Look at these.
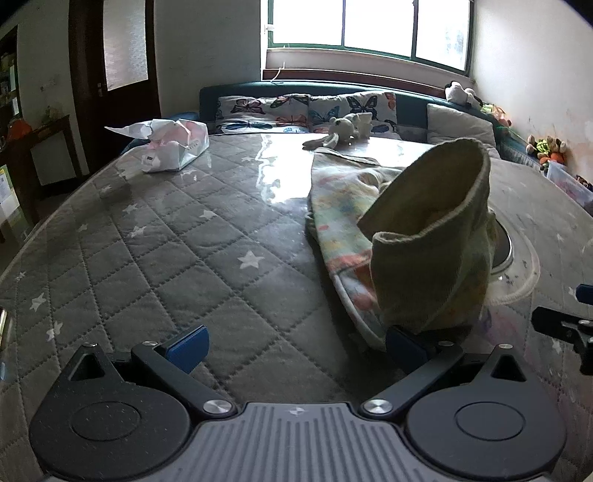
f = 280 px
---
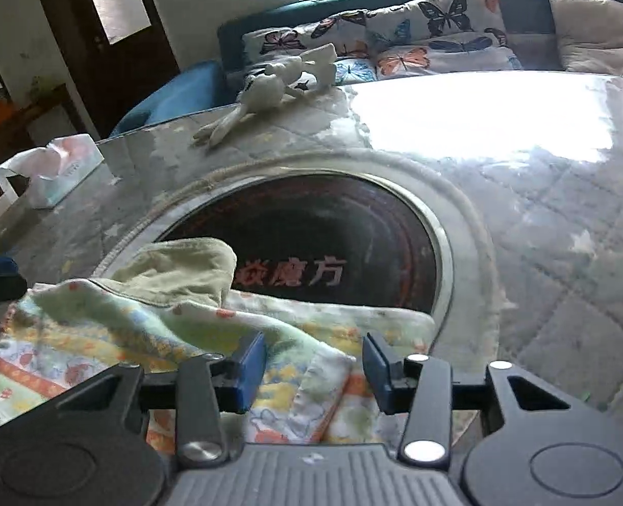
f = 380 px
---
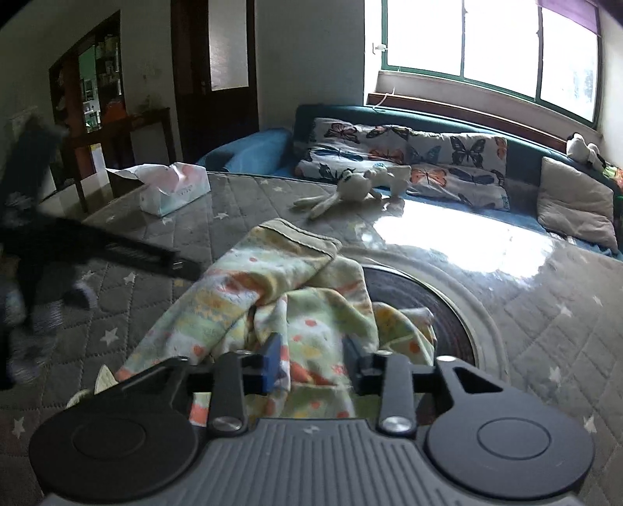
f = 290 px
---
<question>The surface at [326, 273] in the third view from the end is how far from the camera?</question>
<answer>The surface at [326, 273] in the third view from the end sits about 23.4 cm away.</answer>
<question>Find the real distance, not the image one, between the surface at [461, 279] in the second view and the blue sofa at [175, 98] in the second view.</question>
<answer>That's roughly 144.2 cm.</answer>
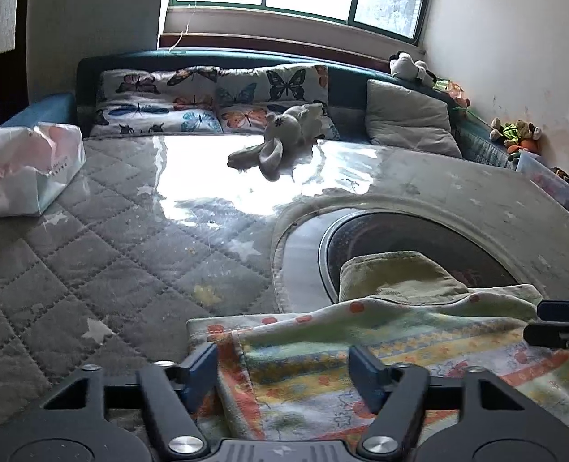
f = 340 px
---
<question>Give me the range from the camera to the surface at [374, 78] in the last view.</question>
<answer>The camera is 178.2 cm from the surface at [374, 78] in the last view.</answer>
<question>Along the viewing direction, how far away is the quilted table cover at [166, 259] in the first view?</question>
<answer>Its depth is about 24.2 cm.</answer>
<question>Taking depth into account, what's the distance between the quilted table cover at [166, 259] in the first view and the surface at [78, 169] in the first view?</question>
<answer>About 261.8 cm, straight-line.</answer>
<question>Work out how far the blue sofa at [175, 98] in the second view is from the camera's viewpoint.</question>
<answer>Roughly 133.7 cm from the viewpoint.</answer>
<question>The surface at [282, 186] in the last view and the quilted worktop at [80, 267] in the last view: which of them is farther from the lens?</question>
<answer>The surface at [282, 186] in the last view sits farther back.</answer>
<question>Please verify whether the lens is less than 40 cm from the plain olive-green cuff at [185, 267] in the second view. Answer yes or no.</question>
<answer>Yes.</answer>
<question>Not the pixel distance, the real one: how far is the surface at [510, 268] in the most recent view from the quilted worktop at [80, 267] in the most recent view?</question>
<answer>Somewhere around 43.2 cm.</answer>
